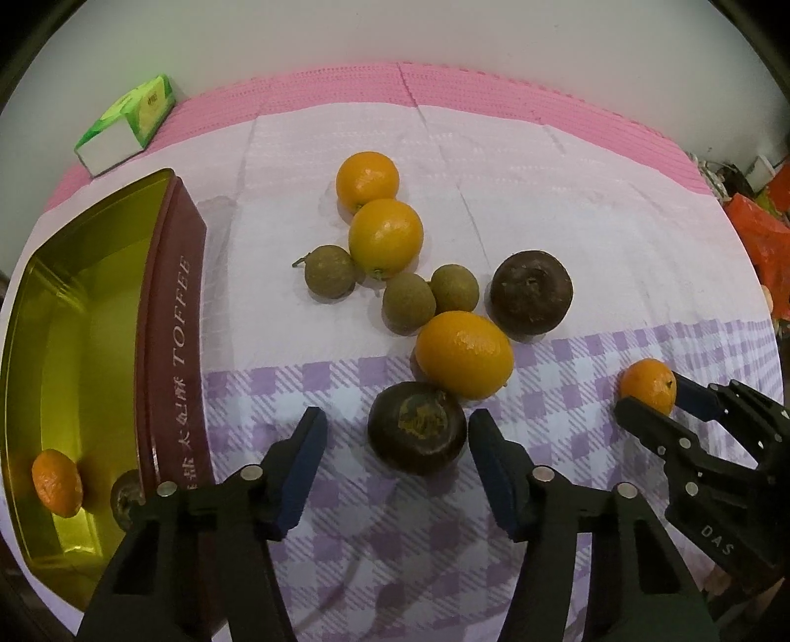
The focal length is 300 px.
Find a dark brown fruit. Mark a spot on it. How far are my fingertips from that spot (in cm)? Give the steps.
Where the fingertips would meet: at (395, 413), depth ≈ 13.1 cm
Dark brown fruit: at (415, 422), depth ≈ 10.7 cm
Forward = object depth - fingertip depth = 10.7 - 13.1 = -2.4 cm
Right of the fingertips ≈ 0.7 cm
Down from the fingertips ≈ -0.3 cm
Straight-line distance = √(forward² + right² + down²) = √((-2.4)² + 0.7² + (-0.3)²) = 2.5 cm
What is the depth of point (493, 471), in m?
0.084
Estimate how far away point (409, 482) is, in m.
0.118
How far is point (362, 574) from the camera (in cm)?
10.0
